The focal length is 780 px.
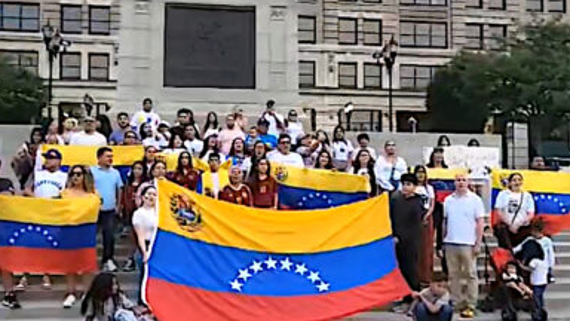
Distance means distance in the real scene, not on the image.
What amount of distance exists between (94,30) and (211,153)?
151 feet

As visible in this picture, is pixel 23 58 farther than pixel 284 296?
Yes

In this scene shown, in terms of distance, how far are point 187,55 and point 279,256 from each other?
10.7 metres

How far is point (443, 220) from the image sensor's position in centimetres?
1093

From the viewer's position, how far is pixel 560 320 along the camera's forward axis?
393 inches

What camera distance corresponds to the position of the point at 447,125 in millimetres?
48503

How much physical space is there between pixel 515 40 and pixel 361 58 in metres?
14.4

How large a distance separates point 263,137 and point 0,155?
564 centimetres

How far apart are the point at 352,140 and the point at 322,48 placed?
39.8 meters

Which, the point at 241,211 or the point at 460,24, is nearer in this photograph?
the point at 241,211

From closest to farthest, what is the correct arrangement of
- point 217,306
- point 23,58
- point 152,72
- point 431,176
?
point 217,306
point 431,176
point 152,72
point 23,58

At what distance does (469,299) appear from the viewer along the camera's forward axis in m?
10.2

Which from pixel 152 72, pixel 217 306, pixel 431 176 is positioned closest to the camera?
pixel 217 306

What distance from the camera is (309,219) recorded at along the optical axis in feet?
31.6

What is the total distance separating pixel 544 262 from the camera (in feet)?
32.7

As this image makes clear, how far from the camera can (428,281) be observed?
10.6 meters

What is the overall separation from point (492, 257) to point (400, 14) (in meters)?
51.5

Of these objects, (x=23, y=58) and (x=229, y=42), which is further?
(x=23, y=58)

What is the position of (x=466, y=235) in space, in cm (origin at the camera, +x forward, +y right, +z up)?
(1011, 236, -97)

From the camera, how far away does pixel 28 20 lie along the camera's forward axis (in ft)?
182

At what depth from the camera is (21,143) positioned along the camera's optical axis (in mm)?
16645

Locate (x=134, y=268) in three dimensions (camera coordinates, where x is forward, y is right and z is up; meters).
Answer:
(11.17, -2.14, -1.53)

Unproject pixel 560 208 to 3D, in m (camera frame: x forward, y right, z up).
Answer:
(13.21, 4.68, -0.82)
